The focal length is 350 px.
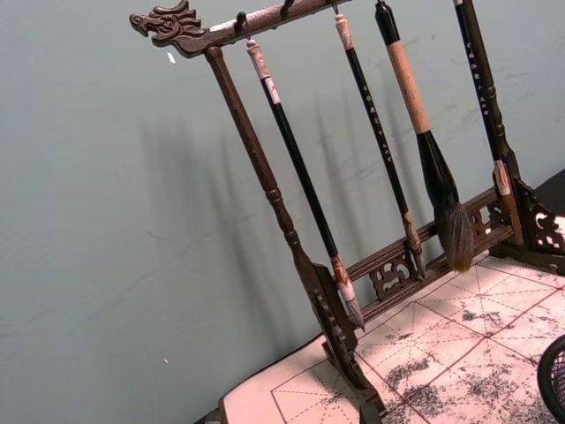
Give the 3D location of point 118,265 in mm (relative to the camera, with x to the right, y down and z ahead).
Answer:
(-210, 75, 440)

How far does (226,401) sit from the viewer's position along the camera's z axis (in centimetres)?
46.5

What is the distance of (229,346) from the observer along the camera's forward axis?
500mm

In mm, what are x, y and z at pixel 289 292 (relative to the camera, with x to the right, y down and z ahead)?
(8, 129, 521)

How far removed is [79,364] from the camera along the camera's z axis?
0.438 m

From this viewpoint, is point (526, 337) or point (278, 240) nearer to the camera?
point (526, 337)

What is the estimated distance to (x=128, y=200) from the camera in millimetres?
440

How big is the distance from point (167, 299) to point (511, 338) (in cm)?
40.9

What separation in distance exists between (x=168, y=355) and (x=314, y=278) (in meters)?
0.256

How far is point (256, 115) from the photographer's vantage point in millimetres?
466

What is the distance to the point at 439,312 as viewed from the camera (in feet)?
1.410

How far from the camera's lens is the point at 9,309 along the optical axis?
0.409 m

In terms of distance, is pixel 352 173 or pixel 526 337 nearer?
pixel 526 337

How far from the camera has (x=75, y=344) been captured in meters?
0.435

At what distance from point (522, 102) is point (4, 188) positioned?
30.76 inches

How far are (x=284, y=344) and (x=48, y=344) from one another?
0.310 metres

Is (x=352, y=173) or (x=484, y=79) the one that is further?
(x=352, y=173)

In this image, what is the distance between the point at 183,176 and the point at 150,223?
7.4 centimetres

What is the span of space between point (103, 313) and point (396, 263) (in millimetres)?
372

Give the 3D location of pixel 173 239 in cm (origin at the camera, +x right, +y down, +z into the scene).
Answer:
(-14.6, 4.4, 46.0)

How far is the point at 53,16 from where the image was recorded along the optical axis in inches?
15.81
